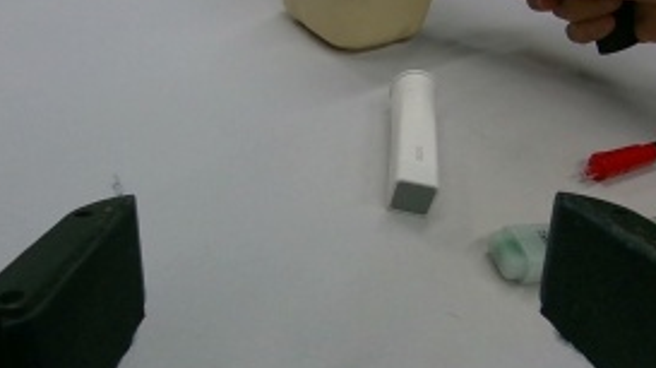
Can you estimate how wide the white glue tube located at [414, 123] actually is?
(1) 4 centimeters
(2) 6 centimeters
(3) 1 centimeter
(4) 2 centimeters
(4)

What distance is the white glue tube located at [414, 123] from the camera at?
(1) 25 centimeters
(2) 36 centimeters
(1)

